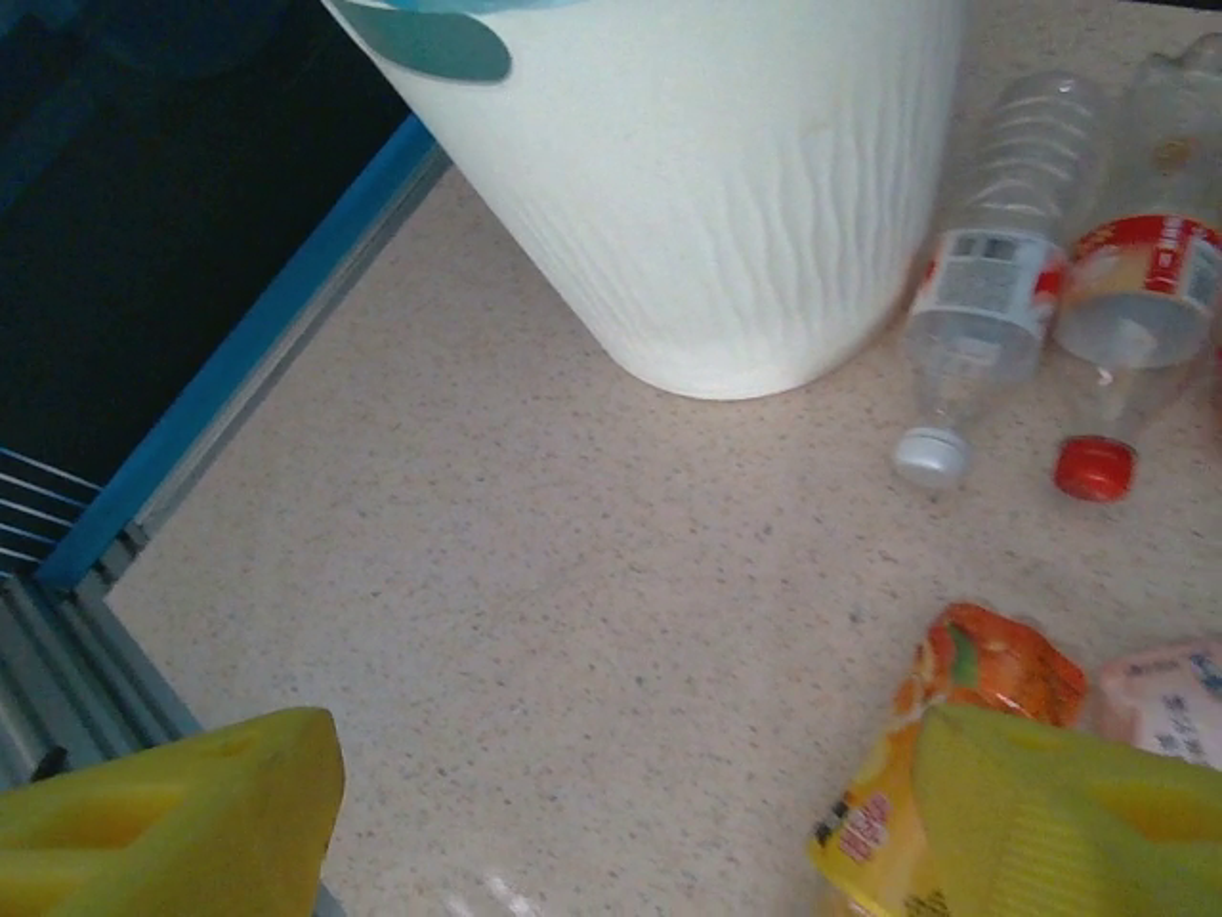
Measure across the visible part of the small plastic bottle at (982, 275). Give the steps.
True size ≈ 5.9 cm
Edge pixels: (932, 260), (1056, 298)
Size in the image = sqrt((1056 - 932)^2 + (298 - 260)^2) = 130 px
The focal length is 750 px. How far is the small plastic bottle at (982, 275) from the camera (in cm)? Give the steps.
Depth = focal length * true size / size in the image = 750 * 5.9 / 130 = 34.0 cm
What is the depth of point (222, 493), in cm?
55.2
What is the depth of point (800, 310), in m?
0.351
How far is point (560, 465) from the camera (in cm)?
46.3
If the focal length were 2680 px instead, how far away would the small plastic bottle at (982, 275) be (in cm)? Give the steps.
Depth = focal length * true size / size in the image = 2680 * 5.9 / 130 = 121.6 cm
